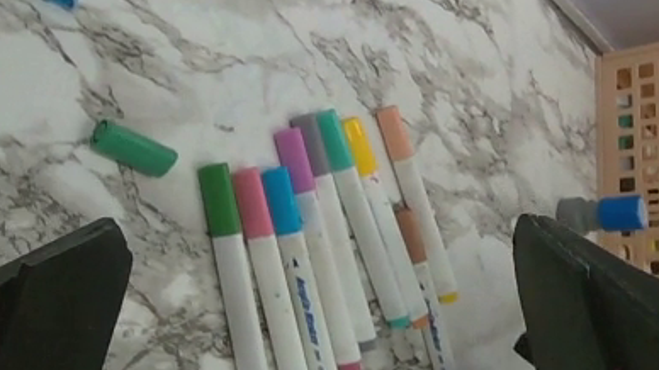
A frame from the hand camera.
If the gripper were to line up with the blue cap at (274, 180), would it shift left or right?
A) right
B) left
B
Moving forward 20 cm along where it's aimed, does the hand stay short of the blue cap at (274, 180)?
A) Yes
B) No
B
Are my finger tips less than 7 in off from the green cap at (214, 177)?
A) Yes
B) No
A
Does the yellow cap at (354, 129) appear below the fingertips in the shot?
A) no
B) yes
A
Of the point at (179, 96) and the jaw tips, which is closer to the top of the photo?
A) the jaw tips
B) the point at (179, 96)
B
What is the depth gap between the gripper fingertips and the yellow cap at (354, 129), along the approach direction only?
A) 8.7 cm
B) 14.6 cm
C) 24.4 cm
B
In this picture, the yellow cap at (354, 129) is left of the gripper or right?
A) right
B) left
A
